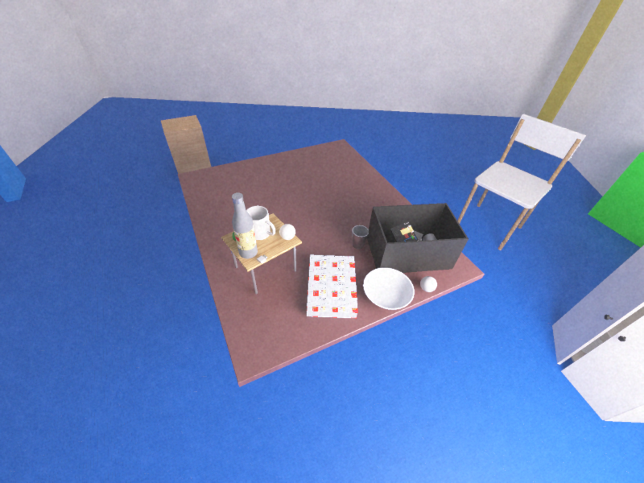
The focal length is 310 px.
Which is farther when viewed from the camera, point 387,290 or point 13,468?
point 13,468

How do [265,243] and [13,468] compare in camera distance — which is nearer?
[265,243]

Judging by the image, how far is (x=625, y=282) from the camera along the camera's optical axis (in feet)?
5.001

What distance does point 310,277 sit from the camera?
113.0 cm

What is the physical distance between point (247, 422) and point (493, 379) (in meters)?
1.380

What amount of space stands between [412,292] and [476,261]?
1.581 meters

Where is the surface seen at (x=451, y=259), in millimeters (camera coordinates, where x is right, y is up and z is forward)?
(487, -68, 1180)

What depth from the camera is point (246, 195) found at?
1.499 meters

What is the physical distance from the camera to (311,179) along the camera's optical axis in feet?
5.267

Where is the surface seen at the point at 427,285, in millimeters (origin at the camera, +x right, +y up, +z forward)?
(376, -156, 1110)

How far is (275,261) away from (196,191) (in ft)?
1.972

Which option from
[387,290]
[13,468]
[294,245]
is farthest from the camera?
[13,468]

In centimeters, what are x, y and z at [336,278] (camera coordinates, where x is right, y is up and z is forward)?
(5.1, -13.5, 113.0)

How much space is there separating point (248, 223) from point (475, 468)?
158.5cm

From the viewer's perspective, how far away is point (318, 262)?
3.877 ft

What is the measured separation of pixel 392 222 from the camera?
127.6 cm

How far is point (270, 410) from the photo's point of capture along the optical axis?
5.346 feet

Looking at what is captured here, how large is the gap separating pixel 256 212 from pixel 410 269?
24.14 inches

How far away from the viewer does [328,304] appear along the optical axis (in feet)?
3.456

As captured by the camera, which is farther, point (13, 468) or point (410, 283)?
point (13, 468)

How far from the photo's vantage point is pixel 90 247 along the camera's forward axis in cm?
235.7

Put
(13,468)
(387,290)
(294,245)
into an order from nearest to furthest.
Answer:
(294,245) → (387,290) → (13,468)

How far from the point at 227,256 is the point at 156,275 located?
1266 millimetres
